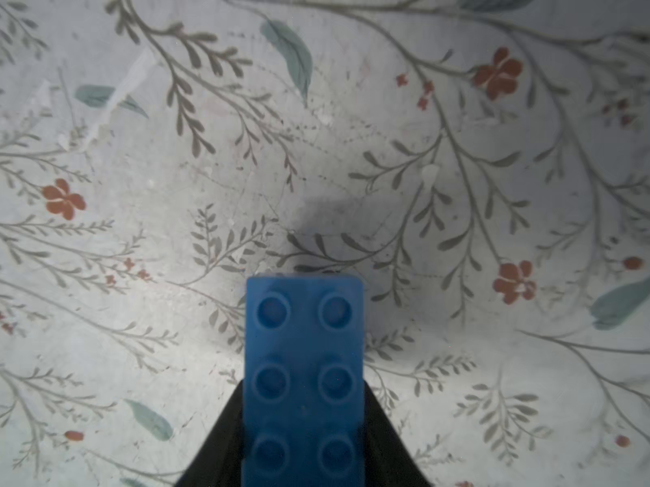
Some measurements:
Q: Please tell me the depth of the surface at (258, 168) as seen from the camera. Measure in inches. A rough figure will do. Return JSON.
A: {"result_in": 4}
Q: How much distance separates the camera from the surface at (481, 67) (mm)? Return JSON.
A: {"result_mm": 100}
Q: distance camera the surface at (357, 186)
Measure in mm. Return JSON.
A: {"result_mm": 105}
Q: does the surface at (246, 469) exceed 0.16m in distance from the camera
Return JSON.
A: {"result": false}
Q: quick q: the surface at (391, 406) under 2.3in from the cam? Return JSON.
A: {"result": false}
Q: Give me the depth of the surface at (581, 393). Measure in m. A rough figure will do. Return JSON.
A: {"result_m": 0.14}
